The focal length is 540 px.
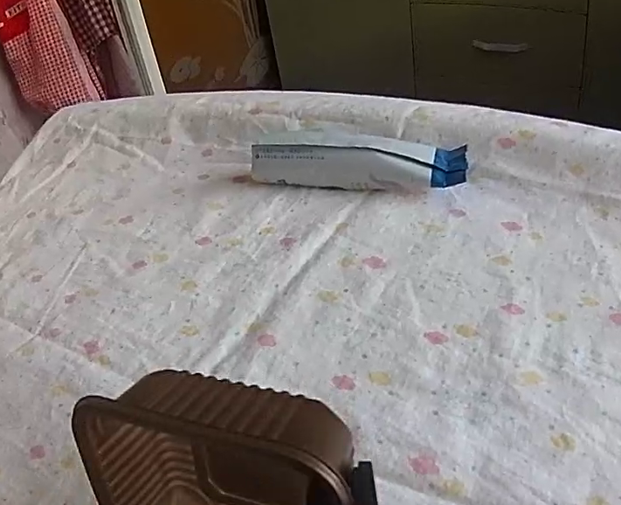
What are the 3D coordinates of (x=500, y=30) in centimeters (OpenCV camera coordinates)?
(47.8, -59.8, 125.7)

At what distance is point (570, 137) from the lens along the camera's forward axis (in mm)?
279

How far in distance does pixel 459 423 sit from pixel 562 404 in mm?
41

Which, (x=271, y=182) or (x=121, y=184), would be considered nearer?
(x=271, y=182)

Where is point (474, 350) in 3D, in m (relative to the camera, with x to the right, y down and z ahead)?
(0.066, 0.038, 0.205)

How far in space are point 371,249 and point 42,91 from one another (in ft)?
3.201

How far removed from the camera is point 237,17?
131.7 centimetres

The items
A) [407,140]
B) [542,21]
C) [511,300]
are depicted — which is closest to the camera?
[511,300]

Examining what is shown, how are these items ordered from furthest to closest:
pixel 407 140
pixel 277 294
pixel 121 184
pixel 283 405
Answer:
pixel 121 184, pixel 407 140, pixel 277 294, pixel 283 405

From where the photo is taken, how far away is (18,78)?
961mm

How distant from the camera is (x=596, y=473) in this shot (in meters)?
0.155

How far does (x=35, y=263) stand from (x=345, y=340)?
215 mm

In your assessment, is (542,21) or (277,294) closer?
(277,294)

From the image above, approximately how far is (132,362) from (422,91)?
1360 mm

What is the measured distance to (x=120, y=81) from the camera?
103.3cm

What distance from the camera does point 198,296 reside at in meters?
0.258

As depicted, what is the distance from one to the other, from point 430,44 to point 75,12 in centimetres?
88.2

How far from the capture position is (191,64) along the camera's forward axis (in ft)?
3.756

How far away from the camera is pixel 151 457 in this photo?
127mm

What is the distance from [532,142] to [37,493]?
0.999 ft

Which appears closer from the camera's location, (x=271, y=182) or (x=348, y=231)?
(x=348, y=231)

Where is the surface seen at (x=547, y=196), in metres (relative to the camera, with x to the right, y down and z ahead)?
(0.128, -0.034, 0.273)

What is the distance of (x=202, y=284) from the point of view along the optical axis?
0.264 meters
